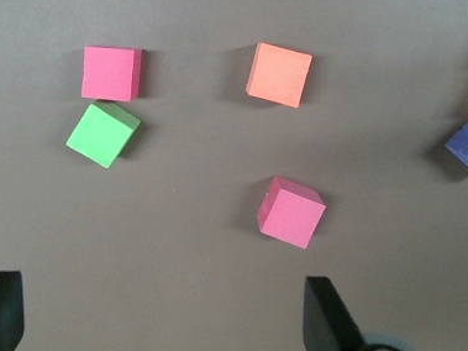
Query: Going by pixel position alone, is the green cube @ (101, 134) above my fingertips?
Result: yes
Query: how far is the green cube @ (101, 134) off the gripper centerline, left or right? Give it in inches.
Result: left 4.0in
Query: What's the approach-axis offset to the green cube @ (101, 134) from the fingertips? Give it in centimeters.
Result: 41.3cm
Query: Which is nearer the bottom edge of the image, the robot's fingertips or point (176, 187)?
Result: the robot's fingertips
